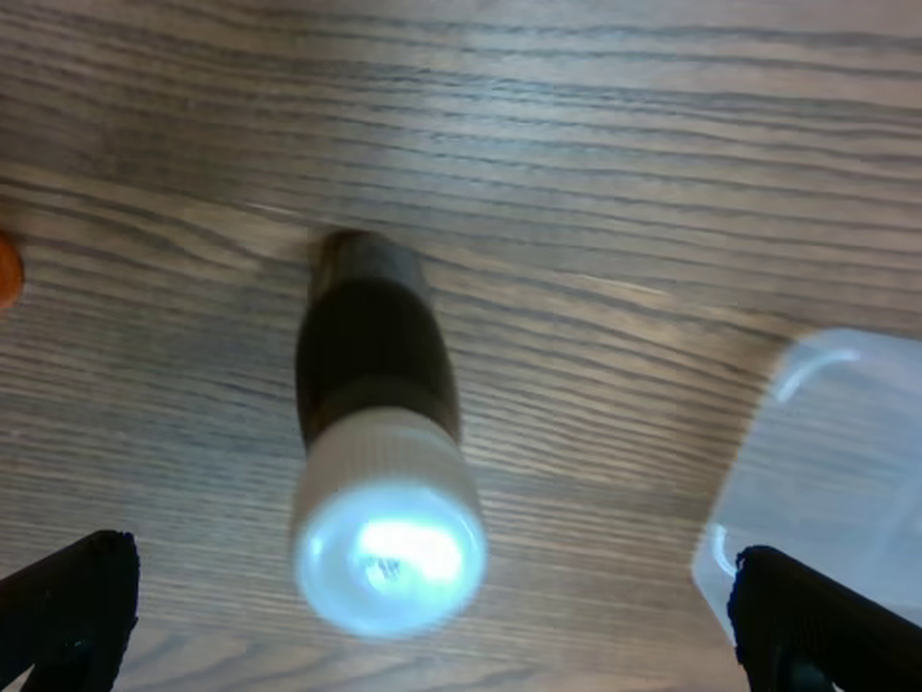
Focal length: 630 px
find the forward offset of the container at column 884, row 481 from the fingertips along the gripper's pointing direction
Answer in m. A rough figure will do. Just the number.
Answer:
0.12
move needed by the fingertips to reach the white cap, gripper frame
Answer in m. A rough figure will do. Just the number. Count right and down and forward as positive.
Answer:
[-0.01, -0.01, +0.00]
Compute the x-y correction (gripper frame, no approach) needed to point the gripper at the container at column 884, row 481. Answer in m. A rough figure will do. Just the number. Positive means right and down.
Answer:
[+0.17, +0.08]
